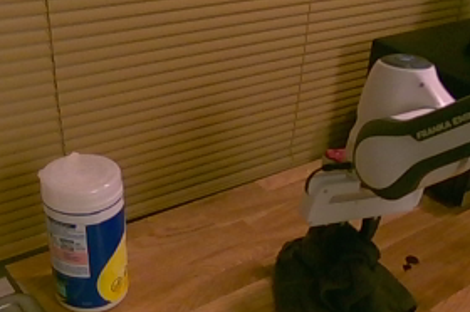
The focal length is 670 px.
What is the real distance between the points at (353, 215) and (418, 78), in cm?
24.0
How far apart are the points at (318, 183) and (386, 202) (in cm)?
12.8
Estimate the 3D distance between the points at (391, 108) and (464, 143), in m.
0.178
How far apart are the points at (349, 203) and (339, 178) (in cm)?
5.1
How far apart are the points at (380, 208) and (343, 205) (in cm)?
7.1
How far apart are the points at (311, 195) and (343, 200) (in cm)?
4.8
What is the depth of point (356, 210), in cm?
99.5
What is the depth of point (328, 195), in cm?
95.0
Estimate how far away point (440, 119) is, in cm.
72.6
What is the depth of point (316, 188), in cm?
95.0
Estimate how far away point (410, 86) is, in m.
0.854
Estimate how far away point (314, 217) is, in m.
0.967
